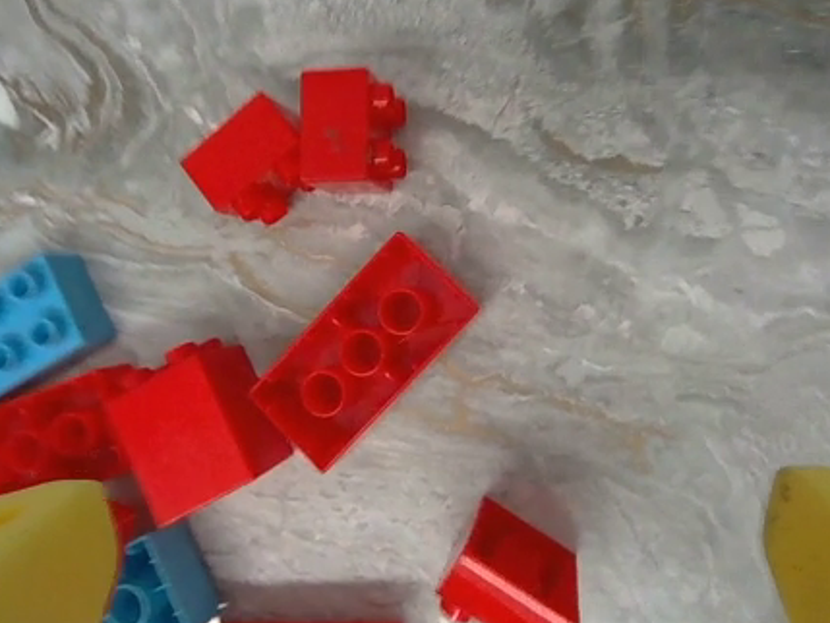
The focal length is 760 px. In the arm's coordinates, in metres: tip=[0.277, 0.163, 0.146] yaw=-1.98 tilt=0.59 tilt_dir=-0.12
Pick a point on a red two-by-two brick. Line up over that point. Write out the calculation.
Red two-by-two brick: at (192, 436)
Where the gripper would land: (522, 393)
Offset right in the picture ≈ -0.087 m
Offset up in the picture ≈ -0.008 m
Picture right, in the arm's axes = (cos(yaw), sin(yaw)) = (cos(-1.98), sin(-1.98)) = (-0.398, -0.917)
Picture up, in the arm's axes = (-sin(yaw), cos(yaw)) = (0.917, -0.398)
Move = offset right · picture right + offset up · picture up = -0.087 · (-0.398, -0.917) + (-0.008) · (0.917, -0.398) = (0.027, 0.083) m
New position = tip + move = (0.277, 0.163) + (0.027, 0.083) = (0.304, 0.246) m
Length of the move = √(0.027² + 0.083²) = 0.087 m
Lined up before the move (within 0.02 m)? 0.087 ≥ 0.02, so no
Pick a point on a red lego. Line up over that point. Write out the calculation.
Red lego: at (395, 318)
Where the gripper would land: (522, 393)
Offset right in the picture ≈ -0.033 m
Offset up in the picture ≈ 0.023 m
Picture right, in the arm's axes = (cos(yaw), sin(yaw)) = (cos(-1.98), sin(-1.98)) = (-0.398, -0.917)
Picture up, in the arm's axes = (-sin(yaw), cos(yaw)) = (0.917, -0.398)
Move = offset right · picture right + offset up · picture up = -0.033 · (-0.398, -0.917) + 0.023 · (0.917, -0.398) = (0.034, 0.021) m
New position = tip + move = (0.277, 0.163) + (0.034, 0.021) = (0.311, 0.184) m
Length of the move = √(0.034² + 0.021²) = 0.040 m
Lined up before the move (within 0.02 m)? 0.040 ≥ 0.02, so no
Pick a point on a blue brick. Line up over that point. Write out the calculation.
Blue brick: at (37, 318)
Where the gripper would land: (522, 393)
Offset right in the picture ≈ -0.145 m
Offset up in the picture ≈ 0.024 m
Picture right, in the arm's axes = (cos(yaw), sin(yaw)) = (cos(-1.98), sin(-1.98)) = (-0.398, -0.917)
Picture up, in the arm's axes = (-sin(yaw), cos(yaw)) = (0.917, -0.398)
Move = offset right · picture right + offset up · picture up = -0.145 · (-0.398, -0.917) + 0.024 · (0.917, -0.398) = (0.080, 0.123) m
New position = tip + move = (0.277, 0.163) + (0.080, 0.123) = (0.357, 0.286) m
Length of the move = √(0.080² + 0.123²) = 0.147 m
Lined up before the move (within 0.02 m)? 0.147 ≥ 0.02, so no
